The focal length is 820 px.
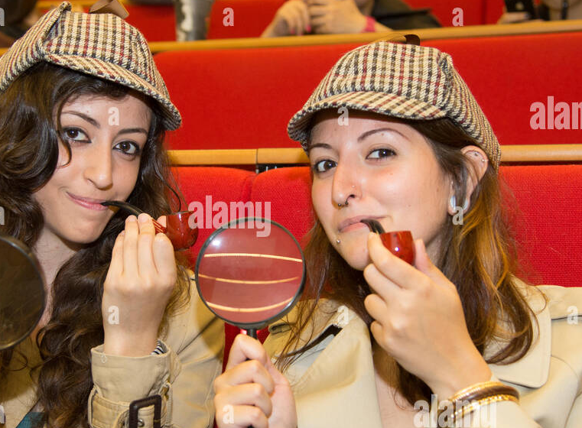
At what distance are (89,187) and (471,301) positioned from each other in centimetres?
64

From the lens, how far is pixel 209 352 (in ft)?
4.65

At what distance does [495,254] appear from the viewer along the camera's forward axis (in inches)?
50.5

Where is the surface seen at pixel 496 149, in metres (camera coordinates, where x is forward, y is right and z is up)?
(1.37, 0.33, 0.10)

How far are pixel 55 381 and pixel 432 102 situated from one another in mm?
739

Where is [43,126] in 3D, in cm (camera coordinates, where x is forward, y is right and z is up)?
(134, -41, 15)

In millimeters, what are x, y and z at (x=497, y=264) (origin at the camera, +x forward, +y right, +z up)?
(1281, 317, -78)

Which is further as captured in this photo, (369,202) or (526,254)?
(526,254)

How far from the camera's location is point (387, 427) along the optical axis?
1.24m

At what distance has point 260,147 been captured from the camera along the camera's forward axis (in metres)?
2.11

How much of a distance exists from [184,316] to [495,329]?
523mm

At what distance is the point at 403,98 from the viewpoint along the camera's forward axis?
1220 millimetres

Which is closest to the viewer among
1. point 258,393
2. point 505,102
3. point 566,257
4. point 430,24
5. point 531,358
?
point 258,393

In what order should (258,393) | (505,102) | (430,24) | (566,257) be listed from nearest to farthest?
(258,393)
(566,257)
(505,102)
(430,24)

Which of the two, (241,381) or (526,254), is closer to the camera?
(241,381)

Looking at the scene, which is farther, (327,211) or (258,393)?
(327,211)

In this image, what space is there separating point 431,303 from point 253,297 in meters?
0.22

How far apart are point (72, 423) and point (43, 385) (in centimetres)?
8

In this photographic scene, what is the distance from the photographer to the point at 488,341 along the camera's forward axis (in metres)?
1.23

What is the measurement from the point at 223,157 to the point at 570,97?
0.83 m

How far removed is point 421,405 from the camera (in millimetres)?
1218

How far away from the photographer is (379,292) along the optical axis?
1.01m

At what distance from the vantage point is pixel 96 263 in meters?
1.46
